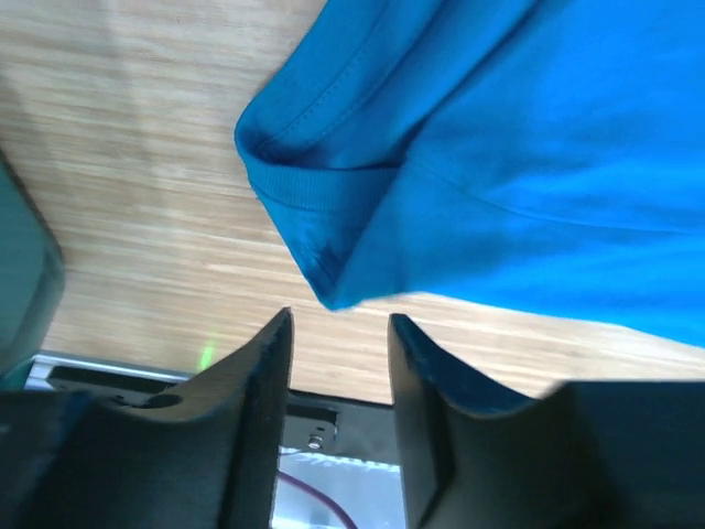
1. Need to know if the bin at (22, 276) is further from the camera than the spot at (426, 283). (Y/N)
Y
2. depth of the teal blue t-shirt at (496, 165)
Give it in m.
0.117 meters
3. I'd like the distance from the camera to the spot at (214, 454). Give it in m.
0.057 meters
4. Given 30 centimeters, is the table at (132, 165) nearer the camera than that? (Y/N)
Y
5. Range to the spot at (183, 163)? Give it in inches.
5.7 inches
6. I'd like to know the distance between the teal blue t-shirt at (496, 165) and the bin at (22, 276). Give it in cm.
17.4 centimeters
